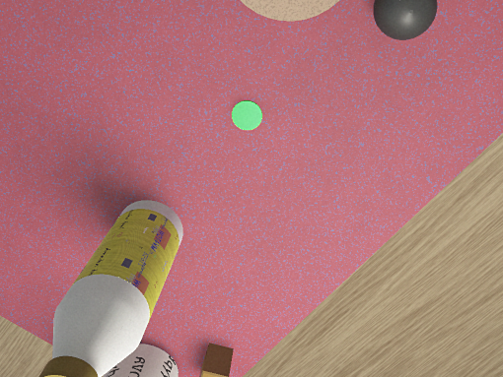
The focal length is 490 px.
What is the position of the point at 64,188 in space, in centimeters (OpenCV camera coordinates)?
(-15.2, 0.0, 40.7)

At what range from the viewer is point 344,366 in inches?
54.36

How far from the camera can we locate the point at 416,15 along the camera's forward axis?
0.942 ft

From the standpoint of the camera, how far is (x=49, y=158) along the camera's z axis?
15.59 inches

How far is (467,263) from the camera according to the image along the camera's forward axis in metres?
1.201

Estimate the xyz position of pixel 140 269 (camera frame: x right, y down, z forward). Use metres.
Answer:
(-0.073, 0.054, 0.330)

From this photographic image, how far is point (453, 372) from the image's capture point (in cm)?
135.8

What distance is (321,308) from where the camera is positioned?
129.8cm

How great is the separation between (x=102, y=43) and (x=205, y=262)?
19.7cm

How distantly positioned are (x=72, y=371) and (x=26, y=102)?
0.696ft

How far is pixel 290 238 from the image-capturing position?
0.410 meters

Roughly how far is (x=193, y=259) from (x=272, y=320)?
9.4 cm

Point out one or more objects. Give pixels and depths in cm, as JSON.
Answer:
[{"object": "ball", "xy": [404, 7], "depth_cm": 28.6}, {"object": "bottle", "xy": [110, 303], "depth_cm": 29.6}, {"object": "coin", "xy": [246, 115], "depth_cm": 36.3}]

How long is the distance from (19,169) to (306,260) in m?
0.247

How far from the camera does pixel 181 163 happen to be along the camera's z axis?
388mm
